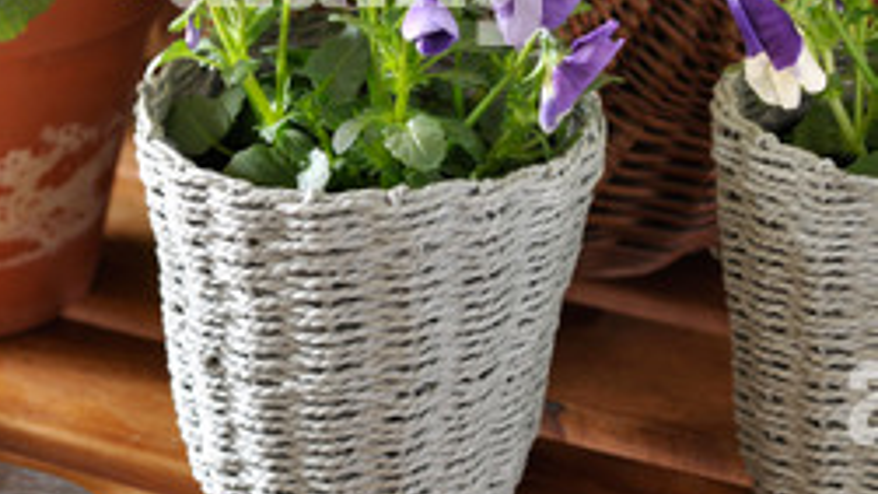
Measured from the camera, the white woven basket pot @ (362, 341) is 748 millimetres away.
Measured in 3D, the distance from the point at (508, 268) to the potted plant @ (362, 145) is 50 millimetres.
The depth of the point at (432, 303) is 746 millimetres.
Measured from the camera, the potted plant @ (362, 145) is 754 millimetres away.
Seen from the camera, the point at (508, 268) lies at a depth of 756 millimetres.
